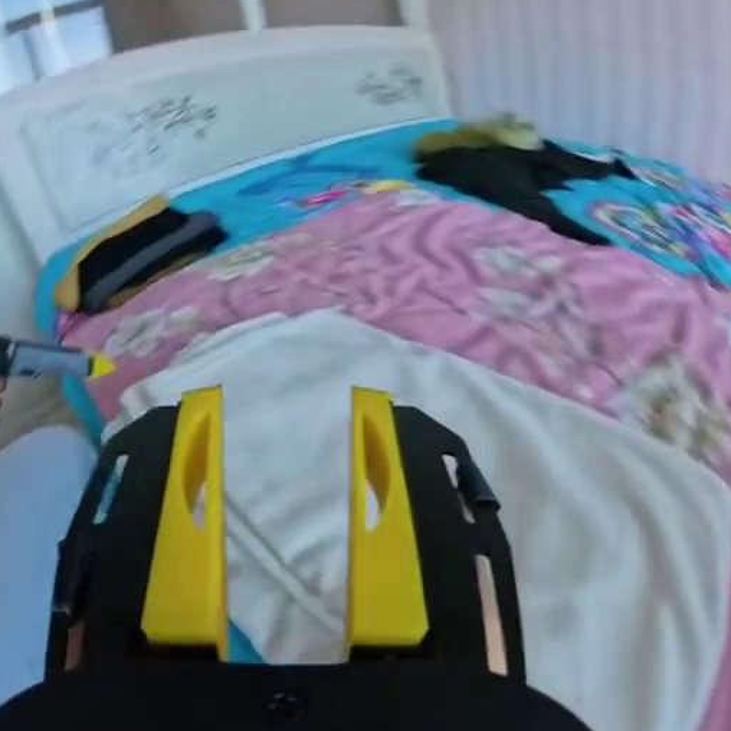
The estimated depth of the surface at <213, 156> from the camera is 115.7 centimetres.
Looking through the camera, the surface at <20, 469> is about 33.4 centimetres away.
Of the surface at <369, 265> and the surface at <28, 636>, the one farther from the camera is the surface at <369, 265>.
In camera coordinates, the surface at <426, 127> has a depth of 166.3 centimetres.
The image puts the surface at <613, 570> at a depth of 27.6 centimetres.
